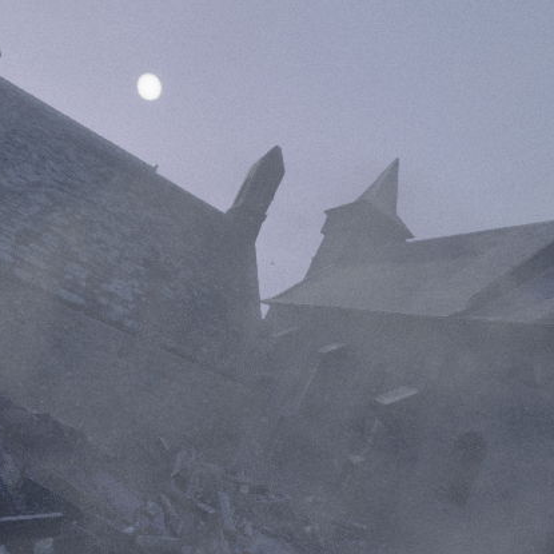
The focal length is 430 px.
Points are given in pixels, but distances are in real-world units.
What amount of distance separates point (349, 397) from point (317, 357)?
6.54 feet

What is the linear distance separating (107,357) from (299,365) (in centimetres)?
1033

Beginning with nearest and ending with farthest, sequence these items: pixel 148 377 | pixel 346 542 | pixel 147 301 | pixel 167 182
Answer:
pixel 346 542 < pixel 148 377 < pixel 147 301 < pixel 167 182

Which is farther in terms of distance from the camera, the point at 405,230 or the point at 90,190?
the point at 405,230

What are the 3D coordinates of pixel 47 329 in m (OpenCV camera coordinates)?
(-6.07, 1.40, 10.63)

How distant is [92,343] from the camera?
438 inches

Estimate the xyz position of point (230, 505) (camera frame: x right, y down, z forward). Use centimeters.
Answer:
(-102, 497, 872)

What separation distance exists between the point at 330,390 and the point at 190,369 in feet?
21.6

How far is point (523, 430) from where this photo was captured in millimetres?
10707

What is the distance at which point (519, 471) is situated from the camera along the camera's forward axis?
1026 cm

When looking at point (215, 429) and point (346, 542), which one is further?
point (215, 429)

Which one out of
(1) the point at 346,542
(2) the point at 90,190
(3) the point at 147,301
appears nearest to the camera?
(1) the point at 346,542

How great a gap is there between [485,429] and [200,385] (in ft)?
25.7

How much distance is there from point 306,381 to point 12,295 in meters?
10.7

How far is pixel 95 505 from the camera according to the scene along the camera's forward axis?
5.79 metres

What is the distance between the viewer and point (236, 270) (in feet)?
55.8

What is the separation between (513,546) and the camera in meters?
9.51

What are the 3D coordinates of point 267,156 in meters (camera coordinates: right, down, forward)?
(-0.53, -5.28, 20.02)

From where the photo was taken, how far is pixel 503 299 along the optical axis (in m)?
14.1

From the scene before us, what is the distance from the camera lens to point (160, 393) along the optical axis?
11.9 m

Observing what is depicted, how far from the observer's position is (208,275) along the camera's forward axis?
51.0 ft

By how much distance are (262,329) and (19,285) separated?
7.57 meters

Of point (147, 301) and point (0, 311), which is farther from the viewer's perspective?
point (147, 301)
